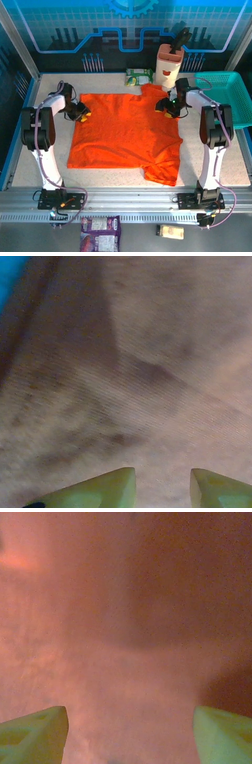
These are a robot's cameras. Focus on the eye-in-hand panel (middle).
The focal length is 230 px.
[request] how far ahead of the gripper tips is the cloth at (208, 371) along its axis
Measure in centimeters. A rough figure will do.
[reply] Approx. 3 cm.
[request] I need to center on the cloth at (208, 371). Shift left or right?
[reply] right
